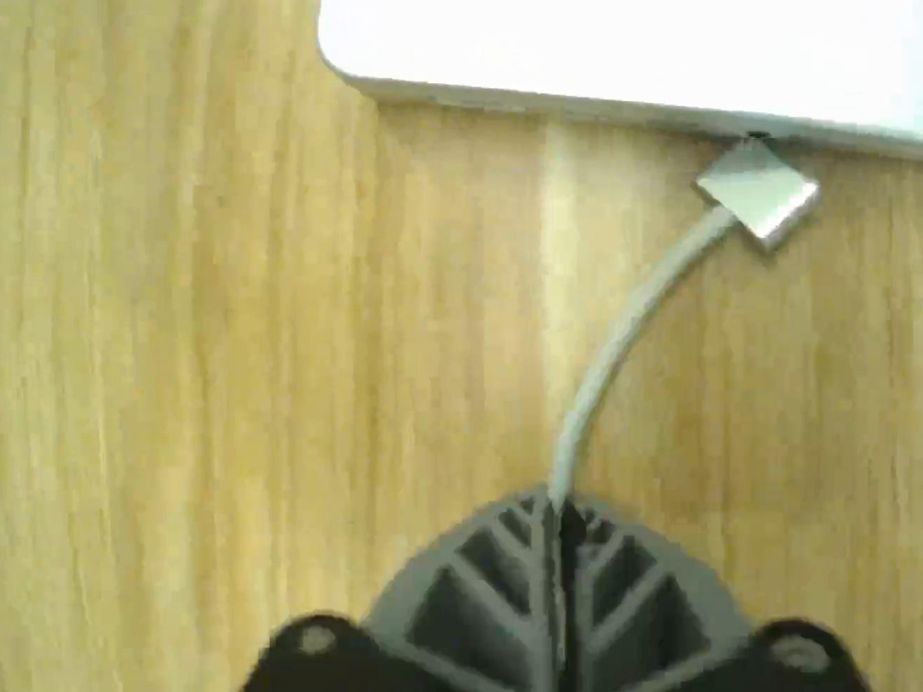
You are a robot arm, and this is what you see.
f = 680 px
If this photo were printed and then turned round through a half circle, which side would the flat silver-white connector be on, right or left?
Left
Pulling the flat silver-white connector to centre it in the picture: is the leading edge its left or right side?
Left
